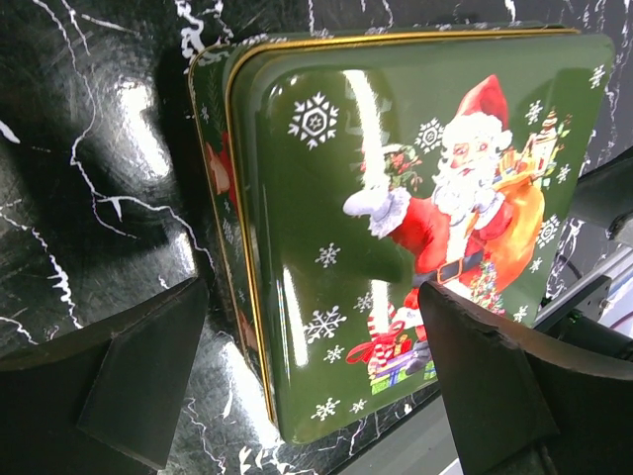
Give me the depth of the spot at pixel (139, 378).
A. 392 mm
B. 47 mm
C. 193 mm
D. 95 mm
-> D.
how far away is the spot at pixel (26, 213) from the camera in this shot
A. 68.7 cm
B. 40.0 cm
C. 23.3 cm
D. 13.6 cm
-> D.
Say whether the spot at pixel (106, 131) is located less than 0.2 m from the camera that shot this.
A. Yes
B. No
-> A.
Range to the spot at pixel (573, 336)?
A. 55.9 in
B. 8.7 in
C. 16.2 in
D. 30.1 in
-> C.
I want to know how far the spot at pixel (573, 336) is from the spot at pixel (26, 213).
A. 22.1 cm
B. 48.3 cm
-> B.
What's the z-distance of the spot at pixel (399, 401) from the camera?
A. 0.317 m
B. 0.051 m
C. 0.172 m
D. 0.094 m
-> A.
